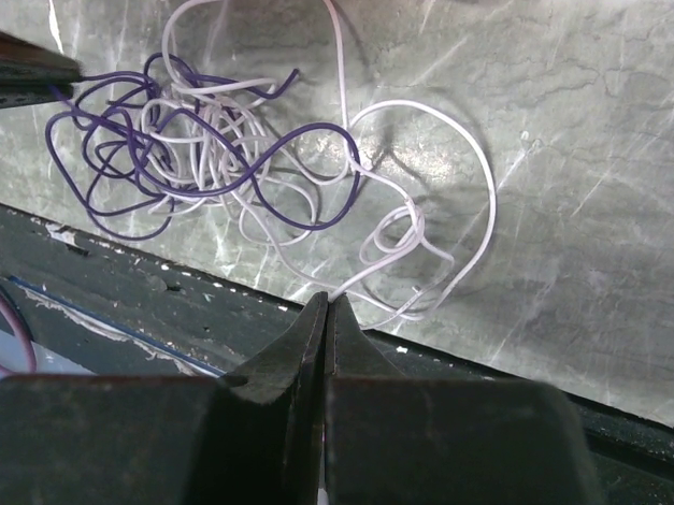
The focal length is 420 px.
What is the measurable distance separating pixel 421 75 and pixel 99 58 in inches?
6.45

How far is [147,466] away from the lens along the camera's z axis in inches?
1.18

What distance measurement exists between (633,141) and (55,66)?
0.19 meters

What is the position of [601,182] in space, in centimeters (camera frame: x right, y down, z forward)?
(8.1, -2.2, 12.7)

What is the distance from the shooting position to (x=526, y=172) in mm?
136

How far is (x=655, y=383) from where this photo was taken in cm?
14.1

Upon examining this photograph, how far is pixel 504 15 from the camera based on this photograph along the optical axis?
0.403 feet

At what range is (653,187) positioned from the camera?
0.398 ft

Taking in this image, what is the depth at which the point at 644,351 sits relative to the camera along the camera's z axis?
0.457 feet

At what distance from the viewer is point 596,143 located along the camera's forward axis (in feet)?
0.41

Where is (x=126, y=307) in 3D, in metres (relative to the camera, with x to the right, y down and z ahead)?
(-0.137, 0.036, 0.277)

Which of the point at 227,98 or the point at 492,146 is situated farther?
the point at 227,98

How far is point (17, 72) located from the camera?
0.14 metres

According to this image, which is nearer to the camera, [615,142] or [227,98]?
[615,142]

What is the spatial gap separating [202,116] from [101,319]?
18.8cm

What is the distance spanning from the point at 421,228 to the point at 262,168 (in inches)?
2.93

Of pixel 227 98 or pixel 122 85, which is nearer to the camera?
pixel 227 98

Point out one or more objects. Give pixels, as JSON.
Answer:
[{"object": "white strand", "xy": [490, 199]}]
